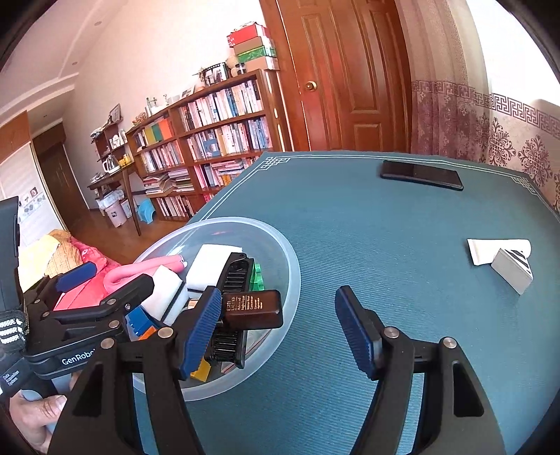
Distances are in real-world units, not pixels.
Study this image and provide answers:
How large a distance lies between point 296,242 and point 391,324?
15.0 cm

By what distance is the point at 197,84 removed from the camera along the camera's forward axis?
4.146 ft

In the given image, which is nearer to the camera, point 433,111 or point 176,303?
point 176,303

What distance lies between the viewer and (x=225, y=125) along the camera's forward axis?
129.5 centimetres

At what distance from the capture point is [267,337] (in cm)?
13.8

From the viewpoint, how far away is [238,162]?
1.445 metres

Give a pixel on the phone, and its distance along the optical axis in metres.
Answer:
[422, 175], 0.314 metres

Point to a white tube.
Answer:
[497, 250]

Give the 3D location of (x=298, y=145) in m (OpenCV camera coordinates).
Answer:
(0.149, -0.592, 1.354)

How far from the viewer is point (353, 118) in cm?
109.1

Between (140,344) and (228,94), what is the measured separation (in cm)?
146.2

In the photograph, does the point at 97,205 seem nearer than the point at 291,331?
No

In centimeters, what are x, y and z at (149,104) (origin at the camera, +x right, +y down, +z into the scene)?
(-116.5, -119.1, 145.6)

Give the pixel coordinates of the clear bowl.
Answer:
(292, 266)

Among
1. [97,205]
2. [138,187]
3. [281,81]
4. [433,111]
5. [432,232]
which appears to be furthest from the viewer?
[97,205]

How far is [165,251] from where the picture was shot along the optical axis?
268 mm

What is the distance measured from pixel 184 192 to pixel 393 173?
1.781 metres

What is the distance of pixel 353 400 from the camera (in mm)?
113

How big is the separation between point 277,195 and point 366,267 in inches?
8.57

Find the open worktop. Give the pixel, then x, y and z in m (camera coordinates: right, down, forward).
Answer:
(385, 228), at (0.138, -0.007, 0.247)

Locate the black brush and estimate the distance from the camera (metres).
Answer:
(229, 346), 0.120 metres

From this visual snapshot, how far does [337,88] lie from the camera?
101.0 cm
